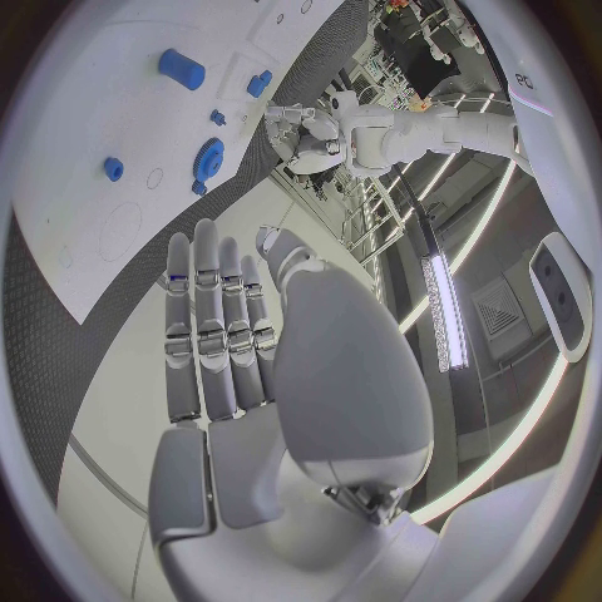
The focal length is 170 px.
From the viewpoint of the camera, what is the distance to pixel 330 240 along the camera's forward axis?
1.47 m

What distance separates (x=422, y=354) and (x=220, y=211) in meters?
2.86

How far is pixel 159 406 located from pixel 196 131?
108.0 cm

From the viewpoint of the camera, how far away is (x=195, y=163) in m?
0.20

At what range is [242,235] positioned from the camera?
3.920ft

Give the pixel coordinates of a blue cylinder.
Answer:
(181, 69)

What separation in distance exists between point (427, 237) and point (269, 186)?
1.16m

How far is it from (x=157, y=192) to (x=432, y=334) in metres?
2.90

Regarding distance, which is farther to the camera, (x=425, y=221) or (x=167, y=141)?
(x=425, y=221)

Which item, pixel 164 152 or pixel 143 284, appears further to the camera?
pixel 143 284

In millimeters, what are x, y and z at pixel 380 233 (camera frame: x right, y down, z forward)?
(1929, -1243, 3501)

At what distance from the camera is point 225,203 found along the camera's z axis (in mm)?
472

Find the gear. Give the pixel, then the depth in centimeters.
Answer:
(208, 156), 20.2 centimeters

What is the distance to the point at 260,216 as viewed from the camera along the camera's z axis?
49.95 inches

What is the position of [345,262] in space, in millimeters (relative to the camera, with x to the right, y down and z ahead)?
(448, -284, 1496)

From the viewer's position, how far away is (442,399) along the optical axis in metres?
1.71

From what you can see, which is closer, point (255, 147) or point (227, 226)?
point (255, 147)

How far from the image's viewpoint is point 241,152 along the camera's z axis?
32.1cm

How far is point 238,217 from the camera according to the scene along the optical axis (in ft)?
3.78
